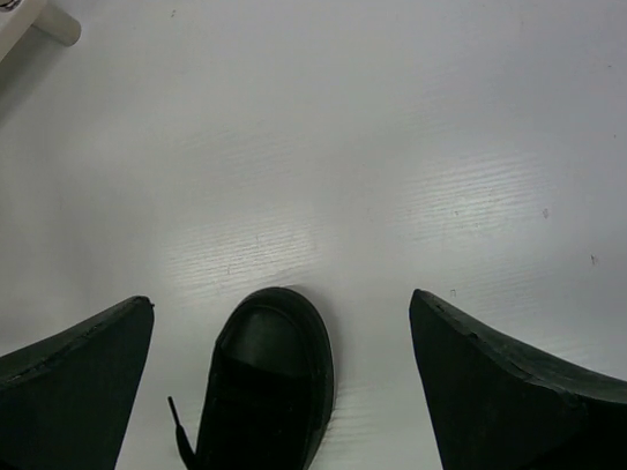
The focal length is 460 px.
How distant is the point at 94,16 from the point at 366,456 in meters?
0.423

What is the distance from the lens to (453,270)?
323 mm

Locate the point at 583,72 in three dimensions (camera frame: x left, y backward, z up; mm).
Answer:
(-182, -314, 109)

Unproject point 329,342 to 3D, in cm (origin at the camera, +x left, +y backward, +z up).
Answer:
(-1.1, -32.4, -7.7)

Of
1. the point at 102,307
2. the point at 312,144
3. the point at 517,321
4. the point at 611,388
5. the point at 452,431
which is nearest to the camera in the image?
the point at 611,388

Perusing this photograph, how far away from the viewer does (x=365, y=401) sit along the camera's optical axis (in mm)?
329

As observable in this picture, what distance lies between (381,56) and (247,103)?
10.7 centimetres

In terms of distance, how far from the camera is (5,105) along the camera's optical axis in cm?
40.3

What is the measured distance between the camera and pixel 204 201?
0.361 meters

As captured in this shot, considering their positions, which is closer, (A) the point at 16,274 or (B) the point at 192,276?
(B) the point at 192,276

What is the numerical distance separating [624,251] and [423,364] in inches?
9.50

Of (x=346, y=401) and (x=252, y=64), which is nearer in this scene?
(x=346, y=401)

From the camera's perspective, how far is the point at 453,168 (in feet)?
1.071

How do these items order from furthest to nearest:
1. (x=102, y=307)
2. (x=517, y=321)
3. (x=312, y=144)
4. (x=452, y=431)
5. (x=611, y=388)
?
(x=102, y=307)
(x=312, y=144)
(x=517, y=321)
(x=452, y=431)
(x=611, y=388)

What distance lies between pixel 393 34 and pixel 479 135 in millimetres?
98

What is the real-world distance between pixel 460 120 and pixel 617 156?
10.3cm

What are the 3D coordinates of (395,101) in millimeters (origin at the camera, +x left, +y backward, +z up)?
(-60, -337, 97)

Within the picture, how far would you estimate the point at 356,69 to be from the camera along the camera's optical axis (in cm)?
34.4

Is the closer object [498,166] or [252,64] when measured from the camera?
[498,166]

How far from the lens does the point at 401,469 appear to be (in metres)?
0.321

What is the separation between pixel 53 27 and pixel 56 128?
82mm

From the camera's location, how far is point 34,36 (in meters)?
0.401

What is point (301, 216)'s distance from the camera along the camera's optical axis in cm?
34.6
